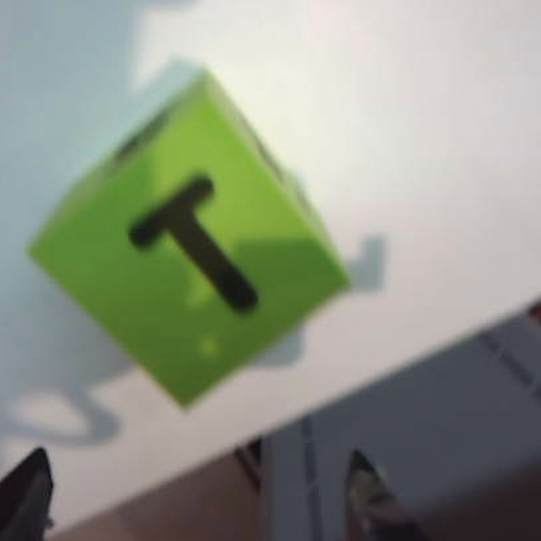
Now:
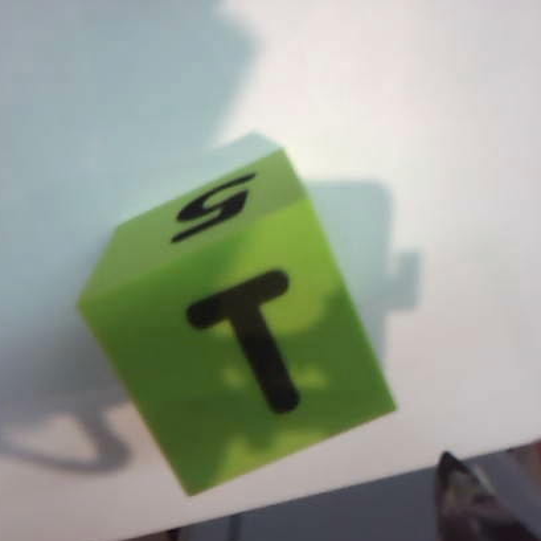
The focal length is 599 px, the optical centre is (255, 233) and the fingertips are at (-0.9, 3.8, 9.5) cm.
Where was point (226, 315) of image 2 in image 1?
[165, 227]
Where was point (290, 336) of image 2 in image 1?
[231, 236]
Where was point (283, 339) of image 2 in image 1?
[226, 241]
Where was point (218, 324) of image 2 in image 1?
[161, 240]
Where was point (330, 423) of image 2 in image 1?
[291, 310]
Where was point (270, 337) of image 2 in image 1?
[213, 242]
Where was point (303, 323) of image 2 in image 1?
[240, 220]
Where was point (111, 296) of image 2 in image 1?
[56, 238]
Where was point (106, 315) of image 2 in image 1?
[56, 256]
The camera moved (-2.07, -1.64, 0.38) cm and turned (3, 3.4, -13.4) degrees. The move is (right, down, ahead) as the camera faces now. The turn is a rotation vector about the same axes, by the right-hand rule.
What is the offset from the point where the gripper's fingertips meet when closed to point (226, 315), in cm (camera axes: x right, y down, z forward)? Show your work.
Same point in image 1: (165, 227)
Lens distortion: small
Corrected for the turn = (165, 227) rotated by (-3, -3.4, 13.4) degrees = (129, 233)
Shift in x = 129 − 226 = -97 px
Pixels from centre = 129 − 255 = -126 px
Depth = (focal length × move right − pixels from centre × move ahead) / shift = (599 × (-2.07) − (-126) × 0.38) / (-97) = (-1239.93 − (-47.88)) / (-97) = -1192.05 / (-97) = 12.3 cm
Right of the camera = (x − centre x) × depth / focal length = (226 − 255) × 12.3 / 599 = -0.6 cm
Down from the camera = (y − centre y) × depth / focal length = (315 − 233) × 12.3 / 599 = 1.7 cm
From the fingertips = (right, down, depth) − fingertips = (-0.6, 1.7, 12.3) − (-0.9, 3.8, 9.5) = (0.3, -2.1, 2.8) cm
Would closing now pinch that exact spot? no
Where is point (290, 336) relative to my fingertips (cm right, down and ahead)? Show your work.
Same point in image 1: (231, 236)
Lens distortion: small
Corrected for the turn = (231, 236) rotated by (-3, -3.4, 13.4) degrees = (192, 257)
Shift in x = 192 − 290 = -98 px
Pixels from centre = 192 − 255 = -63 px
Depth = (focal length × move right − pixels from centre × move ahead) / shift = (599 × (-2.07) − (-63) × 0.38) / (-98) = (-1239.93 − (-23.94)) / (-98) = -1215.99 / (-98) = 12.4 cm
Right of the camera = (x − centre x) × depth / focal length = (290 − 255) × 12.4 / 599 = 0.7 cm
Down from the camera = (y − centre y) × depth / focal length = (336 − 233) × 12.4 / 599 = 2.1 cm
From the fingertips = (right, down, depth) − fingertips = (0.7, 2.1, 12.4) − (-0.9, 3.8, 9.5) = (1.6, -1.7, 2.9) cm
Would closing now pinch that exact spot? no
